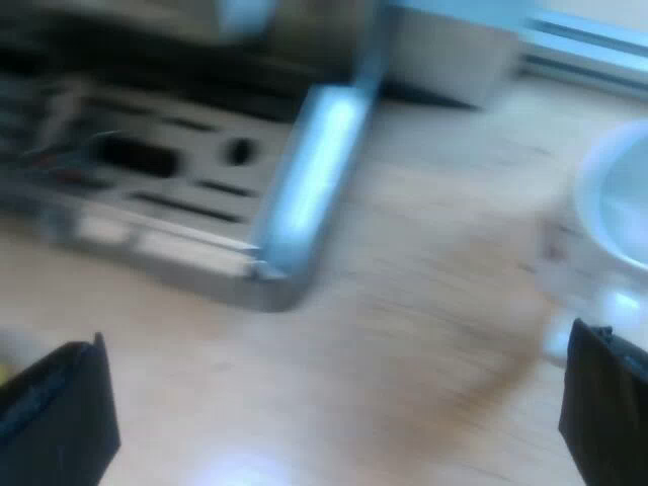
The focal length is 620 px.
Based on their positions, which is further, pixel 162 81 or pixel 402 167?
pixel 402 167

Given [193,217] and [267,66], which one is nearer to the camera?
[193,217]

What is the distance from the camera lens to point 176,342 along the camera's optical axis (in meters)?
0.379

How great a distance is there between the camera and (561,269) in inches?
13.54

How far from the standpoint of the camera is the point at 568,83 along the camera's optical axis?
16.74 inches

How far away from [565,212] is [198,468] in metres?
0.248

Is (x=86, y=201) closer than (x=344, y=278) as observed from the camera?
Yes

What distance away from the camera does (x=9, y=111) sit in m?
0.369

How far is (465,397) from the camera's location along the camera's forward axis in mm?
361

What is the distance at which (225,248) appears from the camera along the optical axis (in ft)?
1.093

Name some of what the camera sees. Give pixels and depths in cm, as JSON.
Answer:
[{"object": "white rounded vessel", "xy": [618, 203], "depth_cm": 37.5}]

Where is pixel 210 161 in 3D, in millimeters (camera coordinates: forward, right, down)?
(351, -70, -53)

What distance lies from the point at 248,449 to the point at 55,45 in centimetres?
26.9

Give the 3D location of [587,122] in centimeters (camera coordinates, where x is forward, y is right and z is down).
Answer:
(41.5, 17.0, -8.8)

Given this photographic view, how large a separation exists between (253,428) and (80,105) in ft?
0.706

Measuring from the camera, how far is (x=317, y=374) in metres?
0.369

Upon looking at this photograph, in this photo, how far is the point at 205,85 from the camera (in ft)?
1.206

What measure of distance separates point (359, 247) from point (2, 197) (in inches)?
8.39
